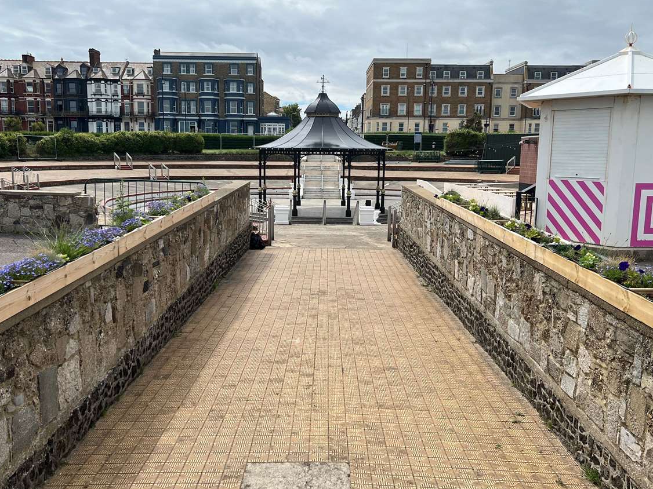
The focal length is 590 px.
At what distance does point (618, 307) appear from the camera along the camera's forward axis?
409 centimetres

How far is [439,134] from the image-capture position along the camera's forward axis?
205ft

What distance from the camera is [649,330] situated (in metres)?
3.71

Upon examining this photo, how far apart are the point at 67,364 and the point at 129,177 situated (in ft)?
95.5

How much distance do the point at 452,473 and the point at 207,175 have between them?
31.7 metres

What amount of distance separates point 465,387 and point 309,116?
22327mm

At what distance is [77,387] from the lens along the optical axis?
15.7ft

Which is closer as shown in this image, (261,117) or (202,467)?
(202,467)

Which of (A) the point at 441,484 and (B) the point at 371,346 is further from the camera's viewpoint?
(B) the point at 371,346

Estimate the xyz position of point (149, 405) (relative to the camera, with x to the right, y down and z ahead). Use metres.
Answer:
(-1.68, 1.53, 5.53)

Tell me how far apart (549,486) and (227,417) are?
8.86 feet

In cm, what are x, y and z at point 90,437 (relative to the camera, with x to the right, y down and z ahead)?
(-198, 162, 487)

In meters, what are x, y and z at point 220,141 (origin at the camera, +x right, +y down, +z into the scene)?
(-9.98, -9.64, 54.78)

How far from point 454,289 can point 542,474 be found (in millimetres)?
4596

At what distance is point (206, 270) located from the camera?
9.57m

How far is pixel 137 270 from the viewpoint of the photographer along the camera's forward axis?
618 centimetres

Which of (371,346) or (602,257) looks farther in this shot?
(371,346)

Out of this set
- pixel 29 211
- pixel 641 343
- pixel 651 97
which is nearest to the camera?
pixel 641 343

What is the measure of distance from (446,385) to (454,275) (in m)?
3.05

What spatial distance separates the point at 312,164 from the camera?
129 ft

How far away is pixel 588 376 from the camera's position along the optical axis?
4.54 m

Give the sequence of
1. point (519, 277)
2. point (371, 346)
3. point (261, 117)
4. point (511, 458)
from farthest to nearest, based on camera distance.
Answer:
point (261, 117), point (371, 346), point (519, 277), point (511, 458)

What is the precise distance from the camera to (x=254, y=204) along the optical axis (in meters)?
21.4
